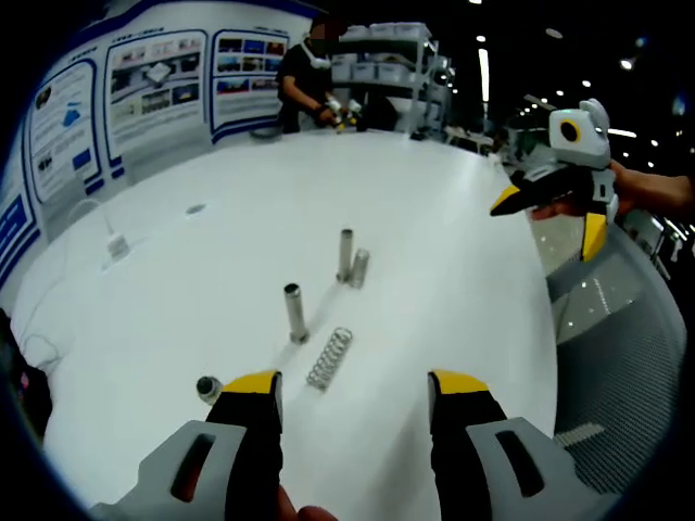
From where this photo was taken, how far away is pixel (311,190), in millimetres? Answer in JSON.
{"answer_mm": 431}
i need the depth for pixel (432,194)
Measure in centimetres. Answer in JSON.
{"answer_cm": 47.1}
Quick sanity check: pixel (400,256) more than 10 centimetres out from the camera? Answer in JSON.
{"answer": true}
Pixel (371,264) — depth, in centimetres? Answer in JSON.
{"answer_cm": 26.6}
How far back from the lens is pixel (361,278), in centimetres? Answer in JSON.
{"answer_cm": 24.1}
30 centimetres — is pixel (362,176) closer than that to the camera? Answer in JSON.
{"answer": false}
